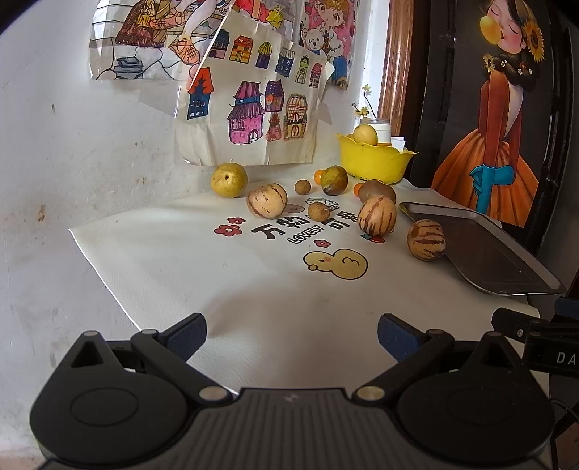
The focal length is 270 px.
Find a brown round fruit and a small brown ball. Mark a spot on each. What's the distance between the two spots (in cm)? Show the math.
Brown round fruit: at (427, 243), depth ≈ 27.3 cm
Small brown ball: at (318, 211), depth ≈ 34.2 cm
Gap across the image ≈ 12.4 cm
Depth gap = 34.2 - 27.3 = 6.9 cm
Straight-line distance = √(gap across the image² + depth gap²) = √(12.4² + 6.9²) = 14.2 cm
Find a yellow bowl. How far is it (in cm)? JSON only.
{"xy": [380, 162], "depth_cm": 57.5}
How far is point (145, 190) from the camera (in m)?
0.322
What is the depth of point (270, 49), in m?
0.371
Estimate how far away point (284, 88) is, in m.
0.450
